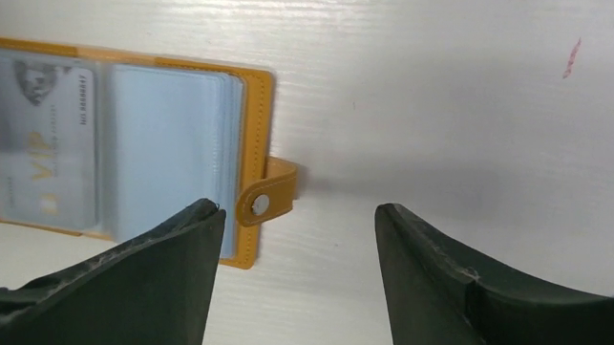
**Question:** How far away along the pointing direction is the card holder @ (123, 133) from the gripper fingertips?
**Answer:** 6.0 cm

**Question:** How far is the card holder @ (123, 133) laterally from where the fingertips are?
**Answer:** left 8.8 cm

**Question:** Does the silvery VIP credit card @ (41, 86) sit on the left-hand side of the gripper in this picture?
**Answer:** yes

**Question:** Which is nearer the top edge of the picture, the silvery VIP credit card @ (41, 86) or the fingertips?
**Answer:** the silvery VIP credit card @ (41, 86)

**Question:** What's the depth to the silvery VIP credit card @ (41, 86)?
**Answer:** 20.5 cm

